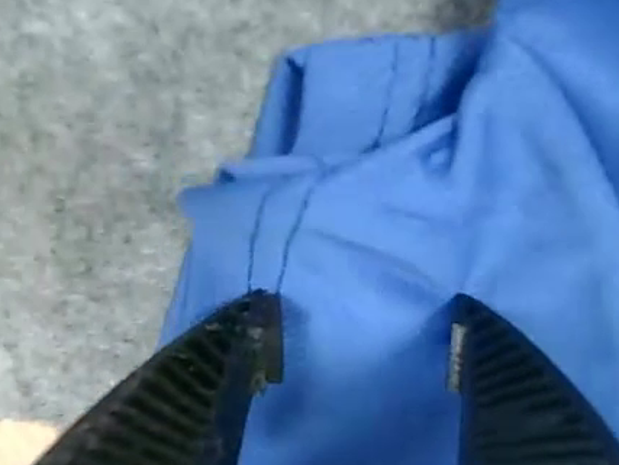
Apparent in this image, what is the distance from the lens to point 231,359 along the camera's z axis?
0.355 ft

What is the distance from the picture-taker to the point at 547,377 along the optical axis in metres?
0.102

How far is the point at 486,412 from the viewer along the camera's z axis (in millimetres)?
97

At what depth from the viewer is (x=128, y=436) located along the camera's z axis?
0.308 ft

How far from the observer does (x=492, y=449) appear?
0.091 meters

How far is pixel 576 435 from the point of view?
3.61 inches

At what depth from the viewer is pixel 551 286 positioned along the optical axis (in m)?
0.121

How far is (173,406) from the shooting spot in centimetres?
9.9

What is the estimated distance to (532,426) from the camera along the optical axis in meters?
0.094
